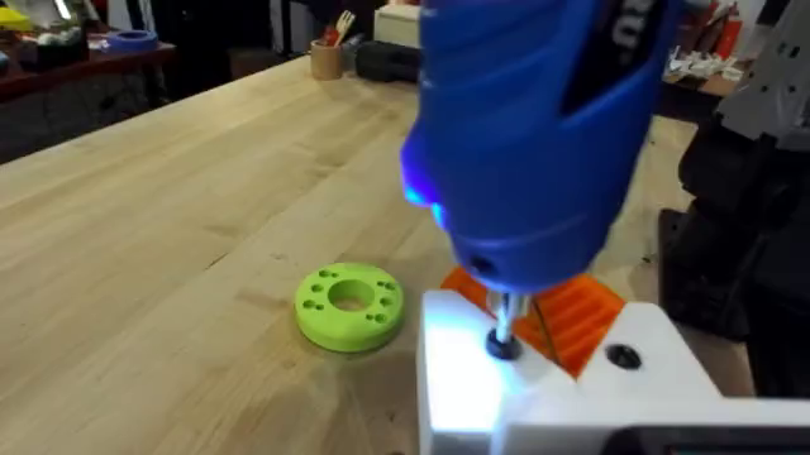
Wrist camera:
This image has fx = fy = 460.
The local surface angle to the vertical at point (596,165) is 2 degrees.
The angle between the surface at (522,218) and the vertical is 5 degrees.
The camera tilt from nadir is 55 degrees.
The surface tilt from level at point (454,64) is 90 degrees.
